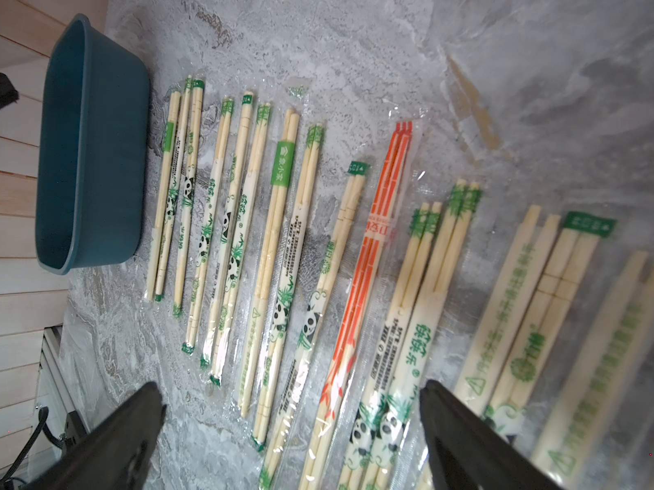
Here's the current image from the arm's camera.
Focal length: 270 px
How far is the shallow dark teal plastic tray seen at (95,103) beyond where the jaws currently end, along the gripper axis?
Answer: About 0.214 metres along the axis.
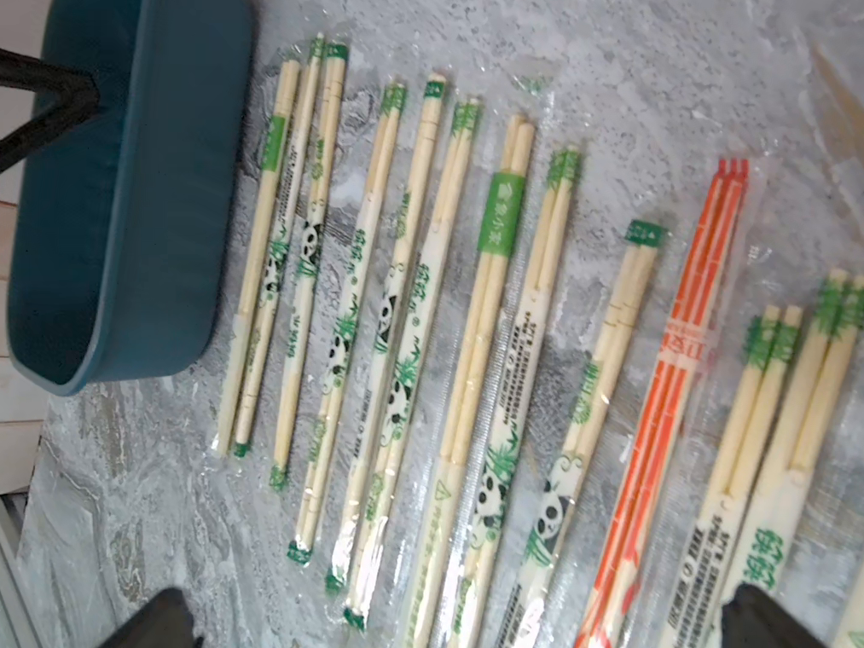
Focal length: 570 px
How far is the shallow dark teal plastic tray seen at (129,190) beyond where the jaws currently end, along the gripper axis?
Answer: About 0.198 metres along the axis.
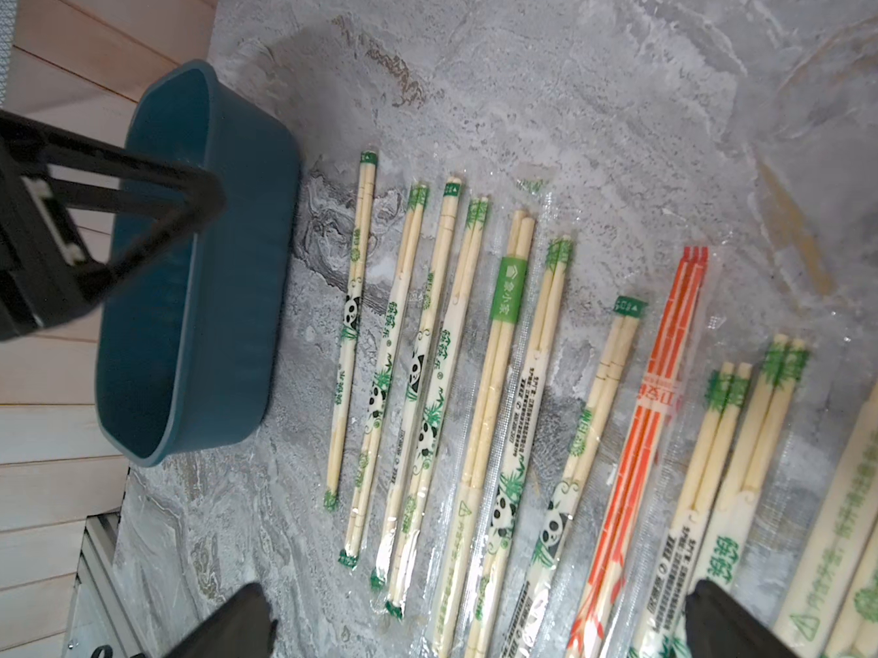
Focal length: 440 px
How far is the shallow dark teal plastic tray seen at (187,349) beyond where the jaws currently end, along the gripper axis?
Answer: About 0.169 metres along the axis.
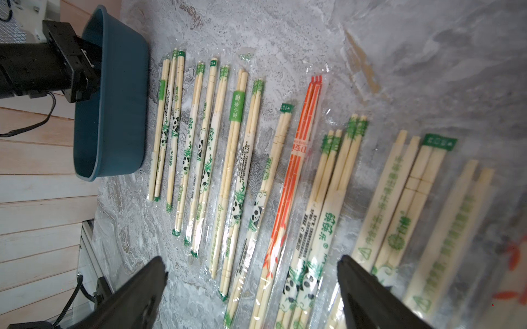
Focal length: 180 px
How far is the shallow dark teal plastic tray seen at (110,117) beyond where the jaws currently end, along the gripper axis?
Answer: About 0.190 metres along the axis.
